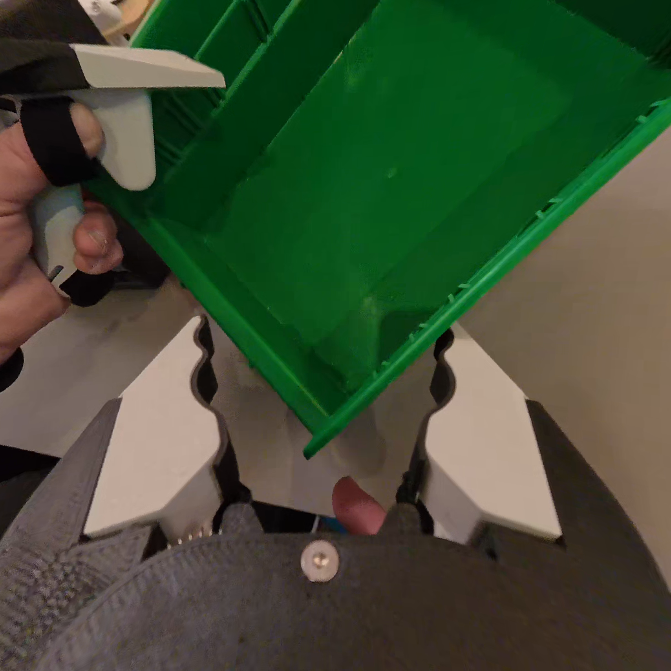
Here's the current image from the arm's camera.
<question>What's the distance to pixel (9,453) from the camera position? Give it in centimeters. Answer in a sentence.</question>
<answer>The estimated depth of pixel (9,453) from the camera is 29.9 cm.</answer>
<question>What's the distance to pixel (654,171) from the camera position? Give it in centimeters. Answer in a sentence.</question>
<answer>The estimated depth of pixel (654,171) from the camera is 24.2 cm.</answer>
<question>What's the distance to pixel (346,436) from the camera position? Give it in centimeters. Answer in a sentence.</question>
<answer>The estimated depth of pixel (346,436) from the camera is 20.6 cm.</answer>
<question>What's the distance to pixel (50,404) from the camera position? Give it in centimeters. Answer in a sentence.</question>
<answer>The estimated depth of pixel (50,404) from the camera is 31.0 cm.</answer>
